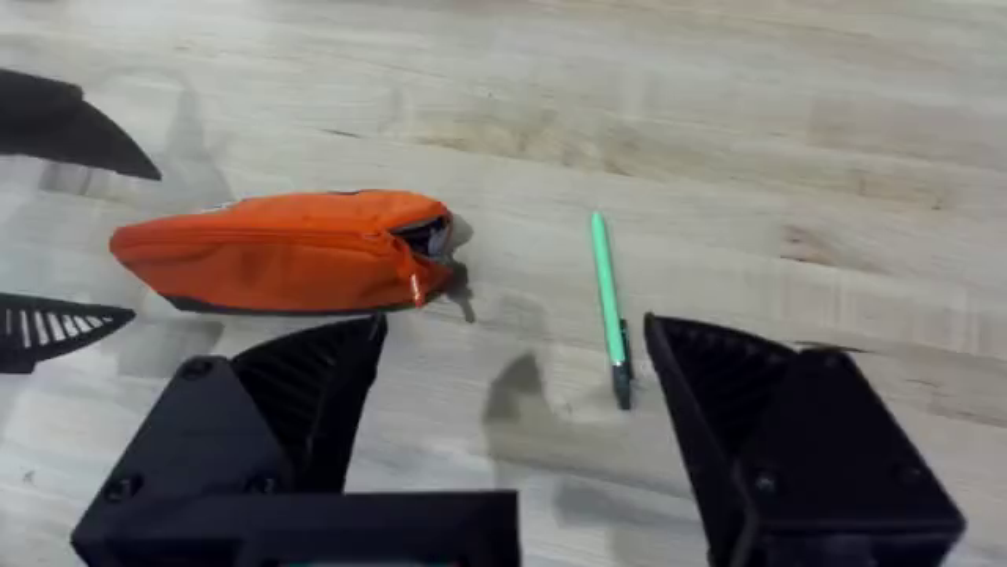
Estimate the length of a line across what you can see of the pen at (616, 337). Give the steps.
Actual size ≈ 14.6 cm
Opposite edges: (597, 212), (627, 410)
Apparent size = √((627 - 597)² + (410 - 212)²) = 200 px
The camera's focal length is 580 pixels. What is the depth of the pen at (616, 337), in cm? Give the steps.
Depth = focal length · actual size / apparent size = 580 · 14.6 / 200 = 42.3 cm
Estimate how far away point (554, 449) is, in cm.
40.9
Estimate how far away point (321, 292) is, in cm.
39.6
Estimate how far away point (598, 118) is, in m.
0.456
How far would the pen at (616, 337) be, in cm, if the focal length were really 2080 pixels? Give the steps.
Depth = focal length · actual size / apparent size = 2080 · 14.6 / 200 = 151.8 cm
